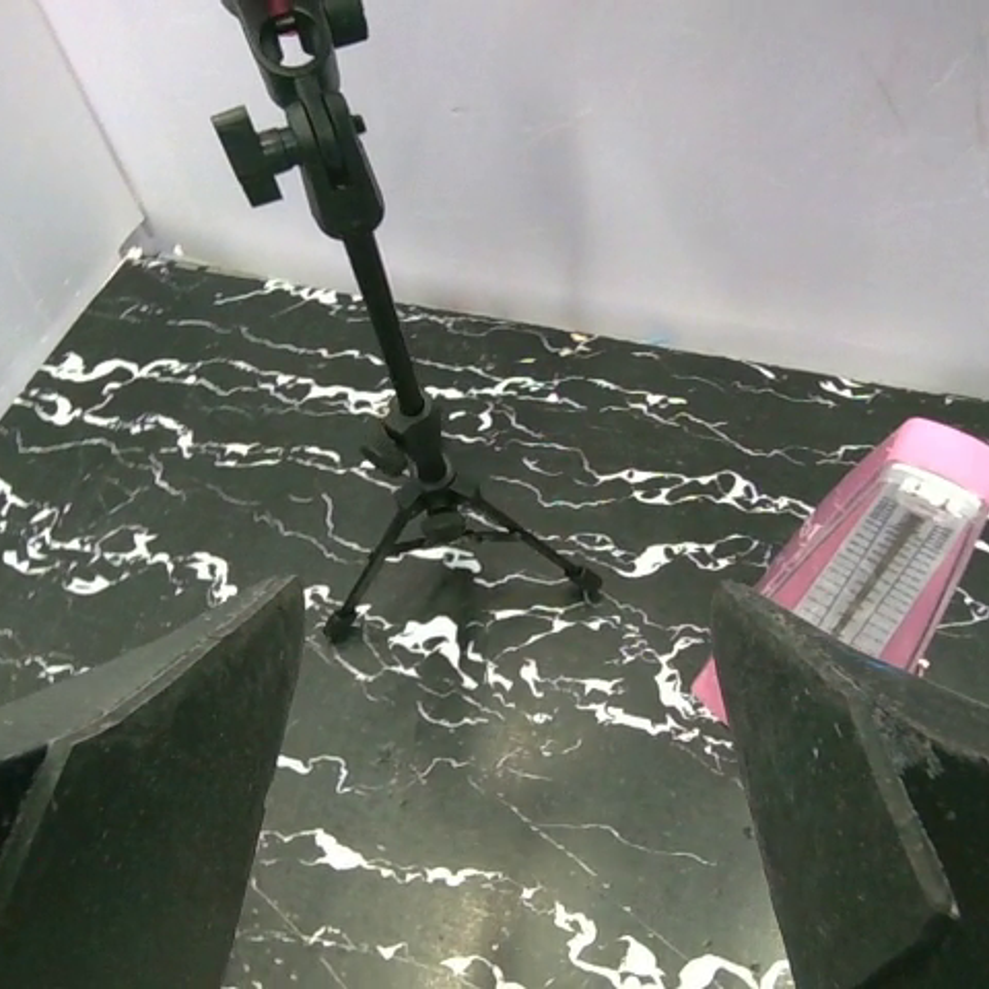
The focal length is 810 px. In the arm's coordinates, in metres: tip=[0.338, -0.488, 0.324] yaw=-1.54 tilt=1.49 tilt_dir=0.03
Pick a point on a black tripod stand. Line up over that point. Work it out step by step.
Black tripod stand: at (413, 423)
Where the gripper would land: (529, 894)
Offset right in the image ~ -0.047 m
Offset up in the image ~ 0.162 m
Image right, in the arm's axes = (cos(yaw), sin(yaw)) = (cos(-1.54), sin(-1.54)) = (0.031, -1.000)
Image up, in the arm's axes = (-sin(yaw), cos(yaw)) = (1.000, 0.031)
Move = offset right * image right + offset up * image up = -0.047 * (0.031, -1.000) + 0.162 * (1.000, 0.031) = (0.161, 0.052) m
Goal = tip + move = (0.338, -0.488) + (0.161, 0.052) = (0.499, -0.436) m
Length of the move = sqrt(0.161**2 + 0.052**2) = 0.169 m
Lined up already (within 0.02 m)? 0.169 >= 0.02, so no
